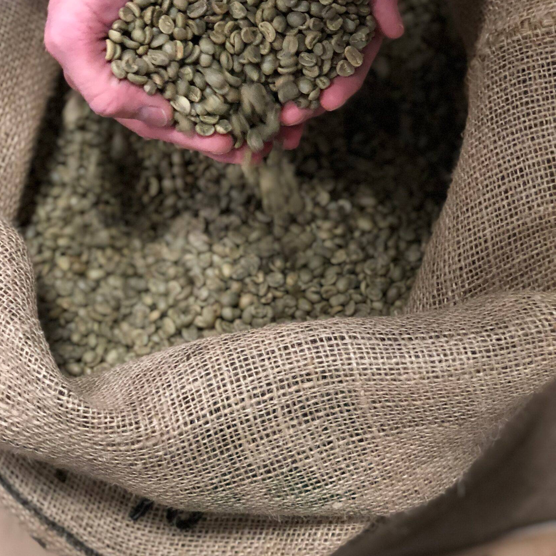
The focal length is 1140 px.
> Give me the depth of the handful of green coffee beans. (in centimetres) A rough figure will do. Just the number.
58
